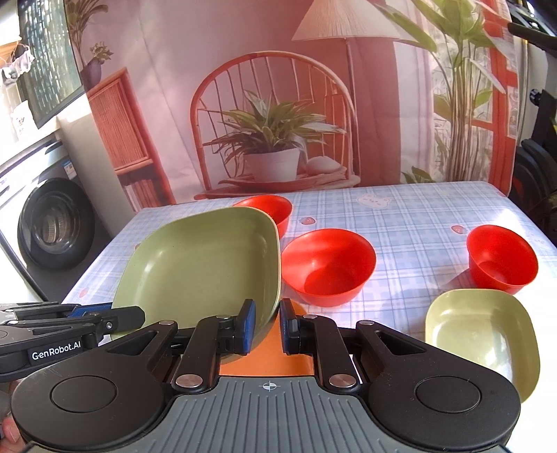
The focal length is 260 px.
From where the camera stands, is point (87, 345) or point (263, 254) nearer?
point (87, 345)

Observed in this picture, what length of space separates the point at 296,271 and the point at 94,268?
0.47 m

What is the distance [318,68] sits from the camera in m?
0.48

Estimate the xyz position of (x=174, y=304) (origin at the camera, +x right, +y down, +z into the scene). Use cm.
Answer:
(-7.1, 4.8, 19.2)

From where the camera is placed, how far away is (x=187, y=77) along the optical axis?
537mm

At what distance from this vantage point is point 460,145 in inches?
20.19

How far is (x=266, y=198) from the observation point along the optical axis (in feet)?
1.55

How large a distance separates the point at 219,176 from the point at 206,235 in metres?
0.53

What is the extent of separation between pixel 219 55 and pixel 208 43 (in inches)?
1.77

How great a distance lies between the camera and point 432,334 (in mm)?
227

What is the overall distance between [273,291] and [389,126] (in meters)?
0.59

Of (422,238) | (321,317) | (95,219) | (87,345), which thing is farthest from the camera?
(95,219)

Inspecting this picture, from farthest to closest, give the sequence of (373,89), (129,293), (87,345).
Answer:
1. (373,89)
2. (129,293)
3. (87,345)

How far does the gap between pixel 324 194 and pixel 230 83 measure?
35.0 centimetres

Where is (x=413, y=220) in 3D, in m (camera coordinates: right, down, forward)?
(0.259, -0.040, 0.405)

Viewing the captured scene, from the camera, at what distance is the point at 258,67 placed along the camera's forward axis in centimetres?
50.2

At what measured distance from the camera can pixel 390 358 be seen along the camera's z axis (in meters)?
0.06

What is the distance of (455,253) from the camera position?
1.048 feet

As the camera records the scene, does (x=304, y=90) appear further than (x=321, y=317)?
Yes

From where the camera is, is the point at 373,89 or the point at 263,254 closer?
the point at 263,254

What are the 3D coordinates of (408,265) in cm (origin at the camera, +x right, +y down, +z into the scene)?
(20.3, 3.2, 33.1)

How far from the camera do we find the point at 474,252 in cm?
28.0

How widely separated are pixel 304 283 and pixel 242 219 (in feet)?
0.55
